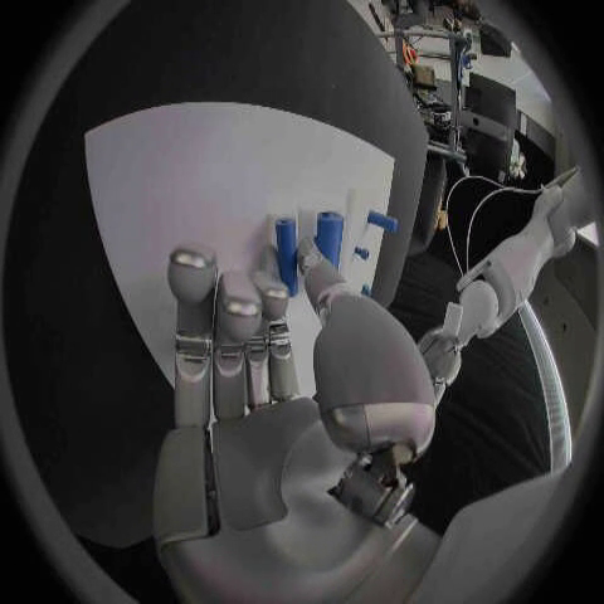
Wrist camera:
In this image, the depth of the small blue peg @ (286, 234) is roughly 11.8 centimeters.
The point at (441, 200) lies at roughly 98.0 centimeters from the camera.
From the small blue peg @ (286, 234) to the point at (262, 239) it is 2.1 centimeters.
The camera is separated from the point at (262, 239) by 12.7 centimeters.
From the lens, the point at (159, 223) is about 7.3 centimeters away.
From the viewpoint of this photo, the point at (410, 283) is 162.8 centimeters away.
